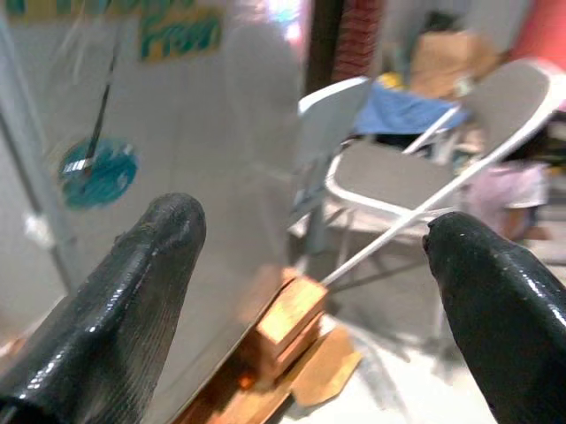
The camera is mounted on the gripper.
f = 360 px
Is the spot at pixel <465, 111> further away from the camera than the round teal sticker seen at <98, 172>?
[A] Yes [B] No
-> A
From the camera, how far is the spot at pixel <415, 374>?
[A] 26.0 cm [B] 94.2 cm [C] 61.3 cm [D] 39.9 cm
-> B
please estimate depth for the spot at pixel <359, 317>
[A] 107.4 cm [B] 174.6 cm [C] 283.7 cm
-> A
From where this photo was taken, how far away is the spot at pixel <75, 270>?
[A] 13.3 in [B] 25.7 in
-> A
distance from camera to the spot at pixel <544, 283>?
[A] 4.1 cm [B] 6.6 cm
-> B
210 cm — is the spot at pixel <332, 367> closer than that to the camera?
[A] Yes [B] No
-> A
